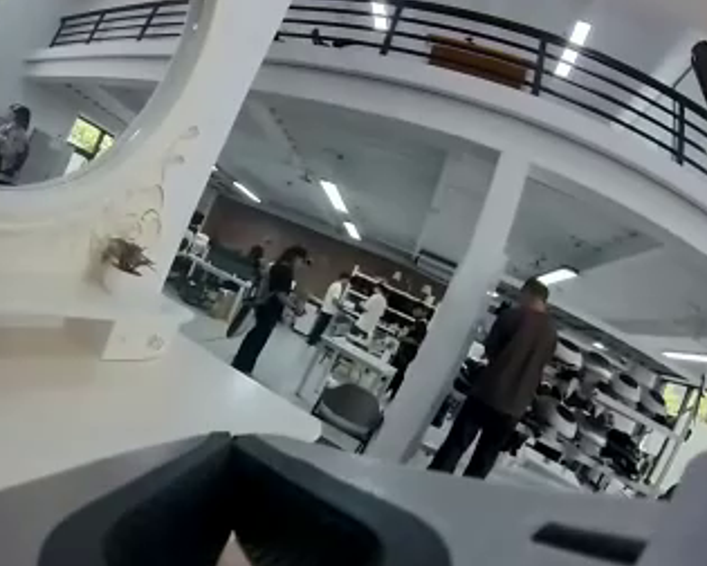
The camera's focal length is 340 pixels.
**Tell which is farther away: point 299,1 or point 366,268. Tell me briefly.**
Point 366,268 is farther.

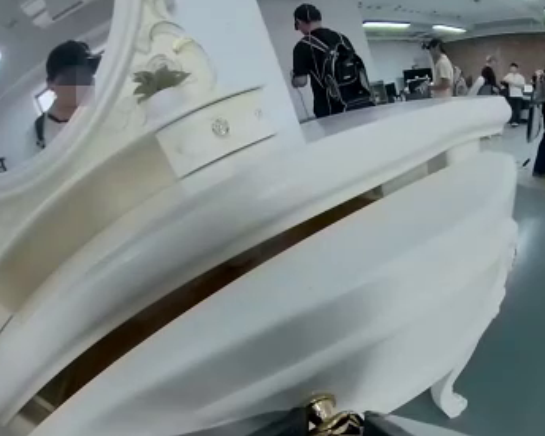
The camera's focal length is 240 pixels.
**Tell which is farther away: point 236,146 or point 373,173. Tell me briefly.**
Point 236,146 is farther.

